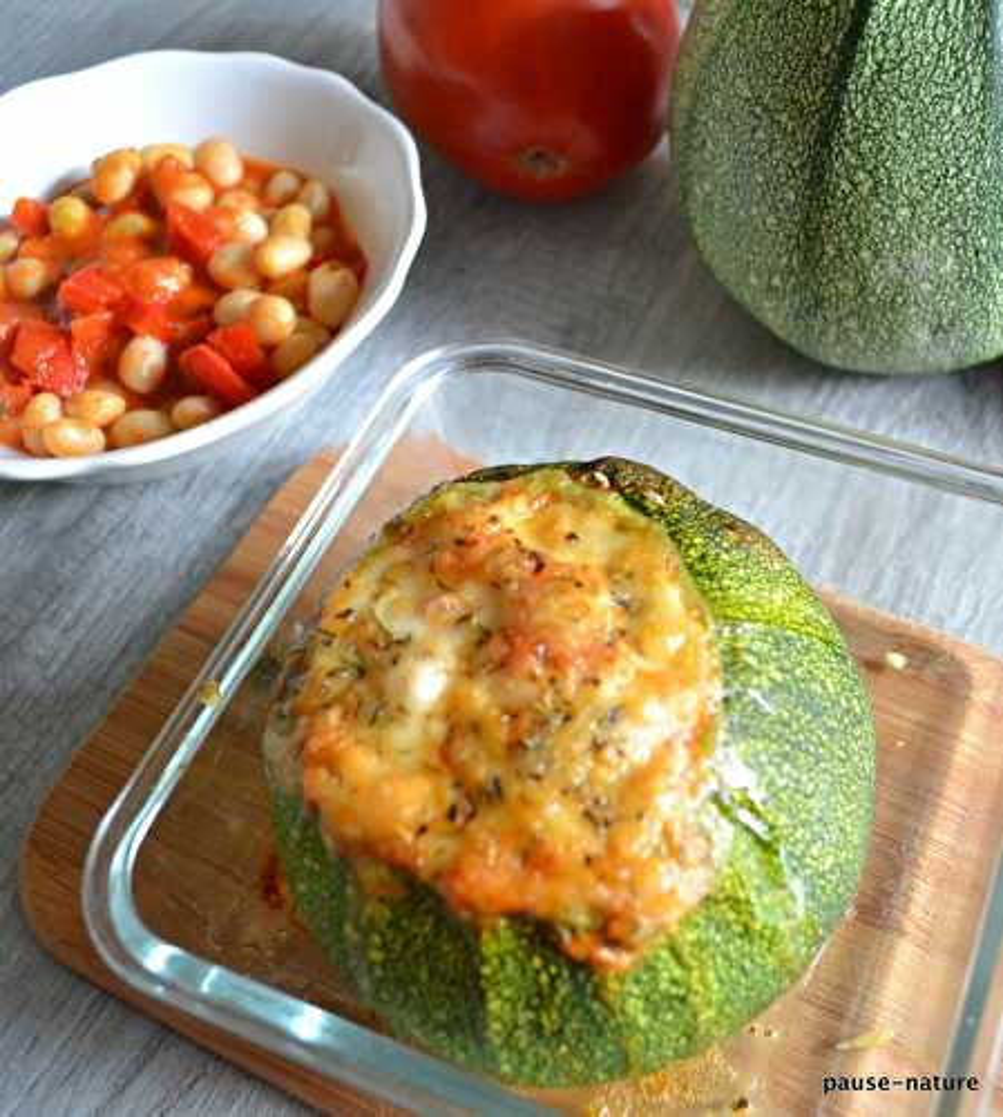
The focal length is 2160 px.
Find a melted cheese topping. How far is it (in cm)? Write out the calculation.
Location: (521, 711)
Endpoints: (436, 497), (619, 966)
Apparent span = sqrt((619 - 436)**2 + (966 - 497)**2) = 503 px
Actual span ~ 7.9 cm
Depth = focal length * actual span / apparent span = 2160 * 7.9 / 503 = 33.9 cm
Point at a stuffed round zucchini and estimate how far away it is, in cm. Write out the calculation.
Location: (570, 771)
Endpoints: (548, 1084), (593, 463)
Apparent span = sqrt((593 - 548)**2 + (1084 - 463)**2) = 623 px
Actual span ~ 9.8 cm
Depth = focal length * actual span / apparent span = 2160 * 9.8 / 623 = 34.0 cm
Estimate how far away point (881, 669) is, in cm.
41.6
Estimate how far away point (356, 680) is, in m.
0.350
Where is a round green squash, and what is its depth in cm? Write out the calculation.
Location: (749, 816)
Endpoints: (423, 1044), (847, 655)
Apparent span = sqrt((847 - 423)**2 + (1044 - 655)**2) = 575 px
Actual span ~ 9.1 cm
Depth = focal length * actual span / apparent span = 2160 * 9.1 / 575 = 34.2 cm
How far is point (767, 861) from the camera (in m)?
0.340
